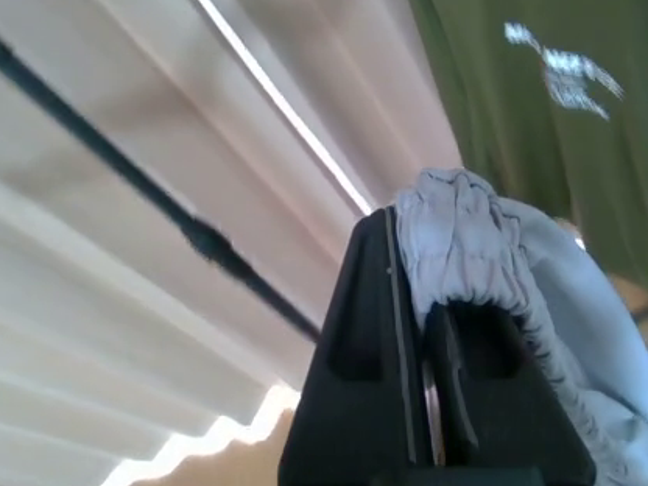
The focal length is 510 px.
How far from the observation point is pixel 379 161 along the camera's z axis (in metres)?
0.871

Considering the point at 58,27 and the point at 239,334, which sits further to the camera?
the point at 239,334

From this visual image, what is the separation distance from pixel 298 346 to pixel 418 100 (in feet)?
2.217

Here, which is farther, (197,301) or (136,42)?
(197,301)

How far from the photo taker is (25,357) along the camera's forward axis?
3.415 ft

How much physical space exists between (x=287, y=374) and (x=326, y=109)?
30.24 inches

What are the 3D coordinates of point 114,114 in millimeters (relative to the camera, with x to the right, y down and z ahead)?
(-288, -177, 721)

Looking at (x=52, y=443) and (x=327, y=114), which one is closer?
(x=327, y=114)

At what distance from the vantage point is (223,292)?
1048mm

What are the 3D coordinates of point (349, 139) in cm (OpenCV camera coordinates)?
(4.2, -16.7, 82.0)

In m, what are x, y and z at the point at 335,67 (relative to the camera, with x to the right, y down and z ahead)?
(0.017, -0.259, 0.751)

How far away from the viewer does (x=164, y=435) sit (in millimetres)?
1378

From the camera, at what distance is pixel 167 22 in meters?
0.656

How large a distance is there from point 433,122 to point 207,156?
0.375 meters

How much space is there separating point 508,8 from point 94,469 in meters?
1.500

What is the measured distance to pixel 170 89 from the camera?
0.753 meters

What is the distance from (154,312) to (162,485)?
0.754m

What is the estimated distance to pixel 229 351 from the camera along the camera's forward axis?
1.189 m

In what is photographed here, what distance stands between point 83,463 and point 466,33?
1.409 m

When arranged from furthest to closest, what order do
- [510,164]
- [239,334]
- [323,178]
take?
[239,334]
[323,178]
[510,164]

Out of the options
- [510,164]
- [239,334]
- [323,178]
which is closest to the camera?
[510,164]

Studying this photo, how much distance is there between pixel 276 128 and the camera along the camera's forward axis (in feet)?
2.537

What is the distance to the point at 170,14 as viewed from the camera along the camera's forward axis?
64.4cm
